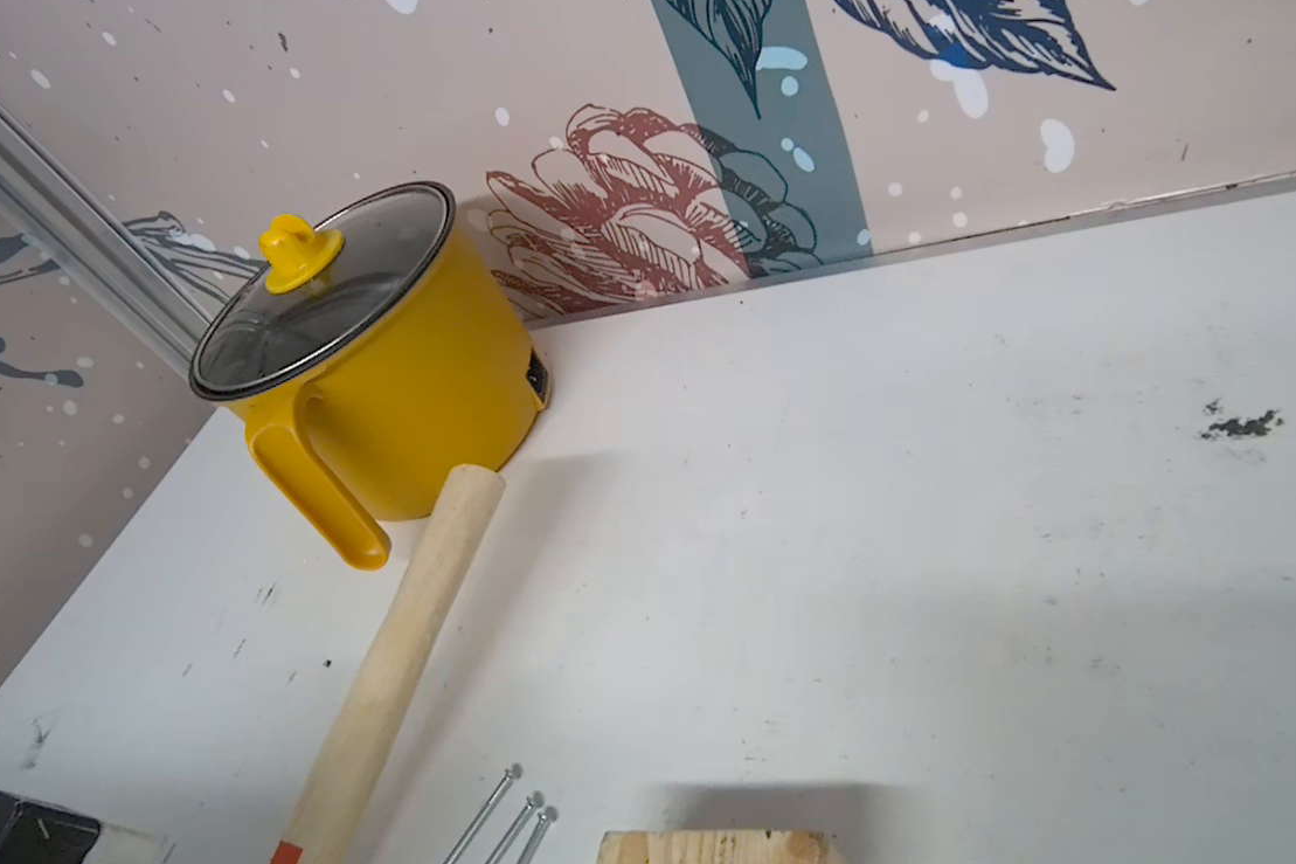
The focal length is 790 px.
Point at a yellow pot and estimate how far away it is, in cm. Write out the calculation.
Pixel: (372, 360)
Edge pixels: (254, 458), (483, 262)
Size in the image = √((483 - 254)² + (458 - 262)²) = 301 px
Actual size ≈ 15.5 cm
Distance from the camera = focal length × actual size / size in the image = 790 × 15.5 / 301 = 40.7 cm
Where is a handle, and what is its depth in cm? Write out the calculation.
Pixel: (285, 454)
Edge pixels: (272, 415), (364, 570)
Size in the image = √((364 - 272)² + (570 - 415)²) = 180 px
Actual size ≈ 9.0 cm
Distance from the camera = focal length × actual size / size in the image = 790 × 9.0 / 180 = 39.5 cm
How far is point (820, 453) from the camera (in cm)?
39.5
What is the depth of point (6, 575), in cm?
62.8
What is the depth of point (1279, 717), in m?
0.25
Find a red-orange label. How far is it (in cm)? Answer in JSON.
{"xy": [285, 852], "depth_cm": 31.6}
